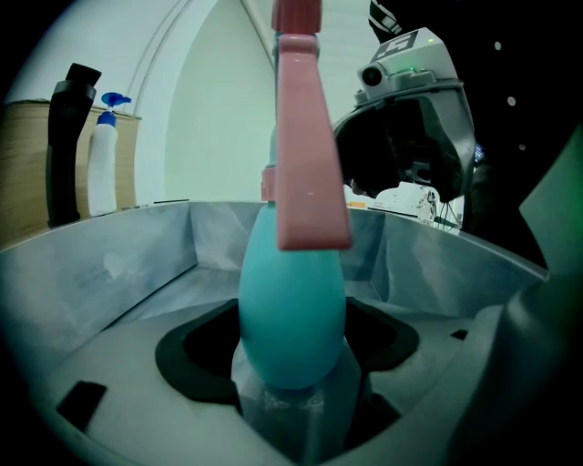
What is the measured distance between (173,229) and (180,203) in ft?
0.165

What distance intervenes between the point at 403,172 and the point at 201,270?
0.355 meters

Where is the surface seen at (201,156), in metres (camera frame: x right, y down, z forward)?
(-0.408, -0.352, 0.515)

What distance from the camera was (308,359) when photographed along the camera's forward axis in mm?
63

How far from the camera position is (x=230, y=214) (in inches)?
8.86

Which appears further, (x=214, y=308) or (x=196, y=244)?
(x=196, y=244)

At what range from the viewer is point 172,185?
458 millimetres

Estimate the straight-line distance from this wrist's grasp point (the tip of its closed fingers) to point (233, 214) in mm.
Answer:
178

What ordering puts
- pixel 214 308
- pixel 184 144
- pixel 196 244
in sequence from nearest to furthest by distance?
pixel 214 308 → pixel 196 244 → pixel 184 144

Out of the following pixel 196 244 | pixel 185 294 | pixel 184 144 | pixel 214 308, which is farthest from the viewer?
pixel 184 144

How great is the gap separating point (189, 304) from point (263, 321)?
0.176 m

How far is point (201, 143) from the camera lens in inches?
19.59

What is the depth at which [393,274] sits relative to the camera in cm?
15.8

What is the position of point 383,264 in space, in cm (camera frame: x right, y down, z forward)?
(14.3, 4.9, 19.0)

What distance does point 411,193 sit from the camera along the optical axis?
3.045 metres

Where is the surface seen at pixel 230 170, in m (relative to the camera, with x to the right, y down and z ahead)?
(-0.276, -0.286, 0.570)

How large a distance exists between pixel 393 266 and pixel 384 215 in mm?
81

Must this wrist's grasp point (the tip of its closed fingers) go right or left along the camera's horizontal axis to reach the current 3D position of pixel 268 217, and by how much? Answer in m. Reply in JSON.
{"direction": "left", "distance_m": 0.020}

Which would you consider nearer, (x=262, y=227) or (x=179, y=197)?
(x=262, y=227)

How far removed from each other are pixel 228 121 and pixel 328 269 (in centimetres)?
75.7

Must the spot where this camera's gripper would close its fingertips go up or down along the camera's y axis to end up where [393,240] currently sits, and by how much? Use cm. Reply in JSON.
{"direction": "up", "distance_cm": 4.2}

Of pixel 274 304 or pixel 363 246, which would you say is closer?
pixel 274 304

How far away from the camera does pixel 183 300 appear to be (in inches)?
6.51

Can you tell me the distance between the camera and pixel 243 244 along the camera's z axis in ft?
0.774

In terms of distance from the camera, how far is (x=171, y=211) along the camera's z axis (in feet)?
0.631

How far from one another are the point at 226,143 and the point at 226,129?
68mm

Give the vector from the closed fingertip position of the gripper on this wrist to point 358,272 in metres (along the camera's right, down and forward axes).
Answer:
(0.111, 0.017, 0.114)
